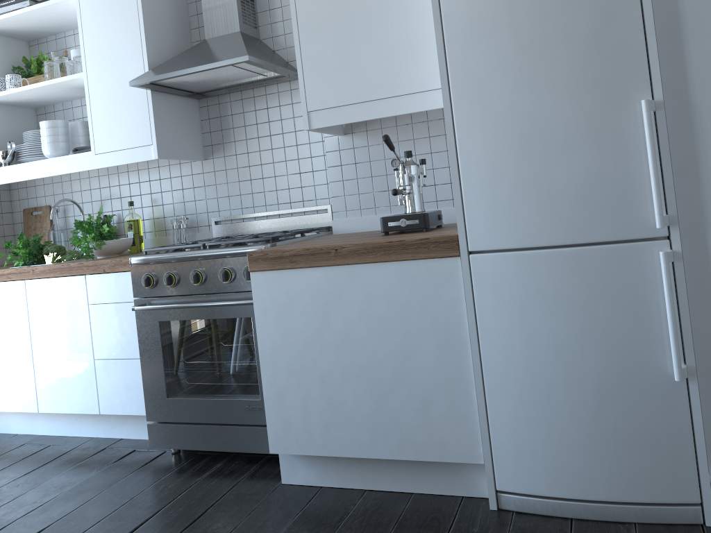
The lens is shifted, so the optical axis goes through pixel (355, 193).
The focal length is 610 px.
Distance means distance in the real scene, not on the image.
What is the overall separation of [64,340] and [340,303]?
168cm

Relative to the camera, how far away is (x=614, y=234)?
5.79 ft

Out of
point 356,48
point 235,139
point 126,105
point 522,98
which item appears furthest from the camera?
point 235,139

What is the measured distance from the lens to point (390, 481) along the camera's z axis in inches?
83.8

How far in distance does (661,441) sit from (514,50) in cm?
121

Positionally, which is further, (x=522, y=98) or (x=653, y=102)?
(x=522, y=98)

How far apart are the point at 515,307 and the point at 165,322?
59.2 inches

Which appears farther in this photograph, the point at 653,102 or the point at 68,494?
the point at 68,494

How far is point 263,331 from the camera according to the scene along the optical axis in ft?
7.29

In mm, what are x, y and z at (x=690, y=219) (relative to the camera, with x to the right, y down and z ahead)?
(972, 76, 1775)

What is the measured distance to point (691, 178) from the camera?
1.77m

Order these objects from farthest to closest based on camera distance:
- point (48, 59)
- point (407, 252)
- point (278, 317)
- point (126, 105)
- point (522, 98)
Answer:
1. point (48, 59)
2. point (126, 105)
3. point (278, 317)
4. point (407, 252)
5. point (522, 98)

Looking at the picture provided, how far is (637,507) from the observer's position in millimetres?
1766

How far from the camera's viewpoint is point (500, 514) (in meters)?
1.90

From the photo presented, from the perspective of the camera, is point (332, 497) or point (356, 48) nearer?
point (332, 497)

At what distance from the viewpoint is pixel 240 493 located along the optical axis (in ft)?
7.40

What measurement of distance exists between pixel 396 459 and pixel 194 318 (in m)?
1.00

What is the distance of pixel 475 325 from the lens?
194 centimetres

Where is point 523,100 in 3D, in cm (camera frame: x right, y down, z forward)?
(51, -28, 184)

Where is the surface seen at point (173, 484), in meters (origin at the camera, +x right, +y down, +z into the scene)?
(-0.71, 1.14, 2.39)

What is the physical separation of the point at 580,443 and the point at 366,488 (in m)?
0.78

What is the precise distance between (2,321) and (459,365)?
97.1 inches

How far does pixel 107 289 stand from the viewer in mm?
2900
